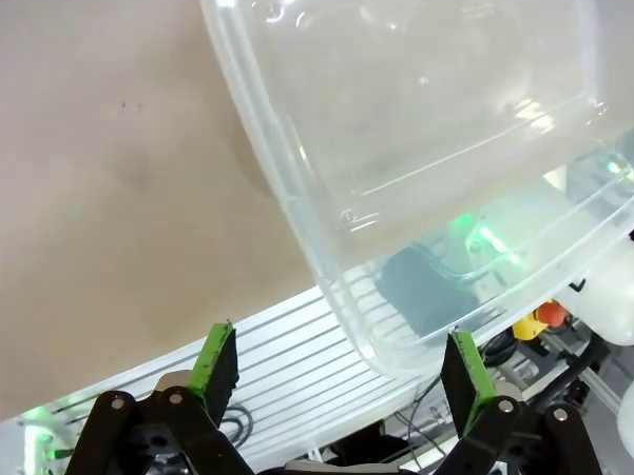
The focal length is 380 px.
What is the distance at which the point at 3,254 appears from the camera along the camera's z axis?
17.3cm

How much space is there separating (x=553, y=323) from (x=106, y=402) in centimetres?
60.5

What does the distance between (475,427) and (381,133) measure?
0.576ft

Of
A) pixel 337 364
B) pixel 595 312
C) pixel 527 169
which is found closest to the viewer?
pixel 527 169

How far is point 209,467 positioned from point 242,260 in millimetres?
165

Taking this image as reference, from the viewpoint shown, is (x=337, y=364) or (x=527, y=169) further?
(x=337, y=364)

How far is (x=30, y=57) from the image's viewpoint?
13.5 cm

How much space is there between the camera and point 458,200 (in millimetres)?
269

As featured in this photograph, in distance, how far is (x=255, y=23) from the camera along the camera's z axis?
16.9cm

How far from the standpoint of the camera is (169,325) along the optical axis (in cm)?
23.8

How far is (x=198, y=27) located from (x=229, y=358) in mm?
152

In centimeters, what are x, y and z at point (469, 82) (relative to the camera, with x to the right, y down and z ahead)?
(10.0, -10.2, 22.4)

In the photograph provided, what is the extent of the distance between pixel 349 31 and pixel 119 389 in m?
0.474

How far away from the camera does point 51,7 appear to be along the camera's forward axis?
127mm

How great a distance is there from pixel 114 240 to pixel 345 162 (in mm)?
143

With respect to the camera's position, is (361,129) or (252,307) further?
(252,307)

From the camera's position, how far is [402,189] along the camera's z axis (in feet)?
0.810

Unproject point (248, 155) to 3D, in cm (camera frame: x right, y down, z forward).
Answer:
(-3.7, -4.5, 20.3)

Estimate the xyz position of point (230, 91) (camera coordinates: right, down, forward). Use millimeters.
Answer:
(-44, -75, 183)

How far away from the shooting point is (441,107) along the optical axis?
0.743 ft

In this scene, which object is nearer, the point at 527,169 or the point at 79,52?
the point at 79,52

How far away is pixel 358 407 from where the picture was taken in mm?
607

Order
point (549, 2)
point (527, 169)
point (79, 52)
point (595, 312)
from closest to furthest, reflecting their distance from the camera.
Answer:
point (79, 52), point (549, 2), point (527, 169), point (595, 312)
